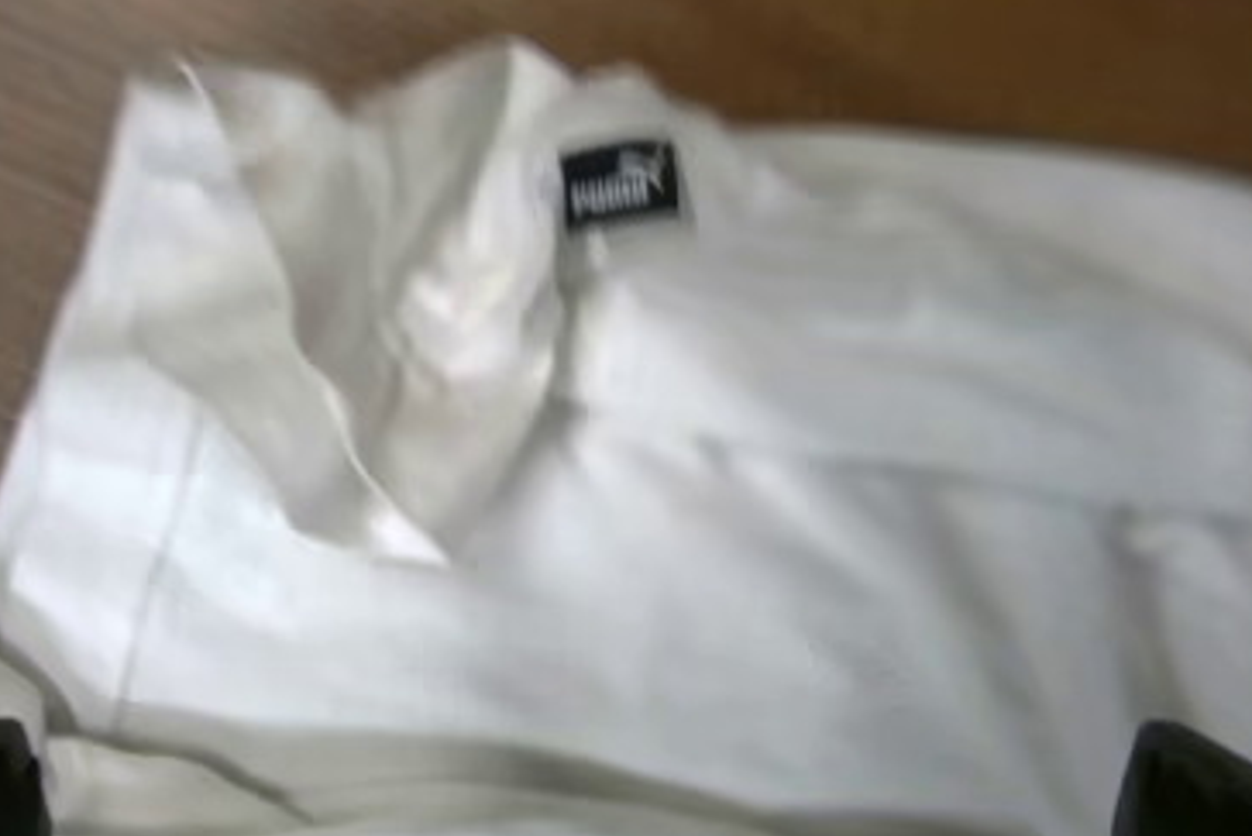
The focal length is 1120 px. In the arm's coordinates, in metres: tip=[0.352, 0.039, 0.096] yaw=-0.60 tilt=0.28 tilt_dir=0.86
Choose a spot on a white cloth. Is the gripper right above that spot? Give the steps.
White cloth: at (600, 590)
Going straight down, the gripper lands at: (564, 452)
Error right in the picture ≈ 0.006 m
Error up in the picture ≈ -0.027 m
Picture right, in the arm's axes = (cos(yaw), sin(yaw)) = (cos(-0.60), sin(-0.60)) = (0.825, -0.565)
Picture up, in the arm's axes = (-sin(yaw), cos(yaw)) = (0.565, 0.825)
Move = error right × picture right + error up × picture up = 0.006 × (0.825, -0.565) + (-0.027) × (0.565, 0.825) = (-0.010, -0.026) m
New position = tip + move = (0.352, 0.039) + (-0.010, -0.026) = (0.342, 0.013) m
Distance to move = √((-0.010)² + (-0.026)²) = 0.028 m
Lined up (within 0.02 m)? 0.028 ≥ 0.02, so no
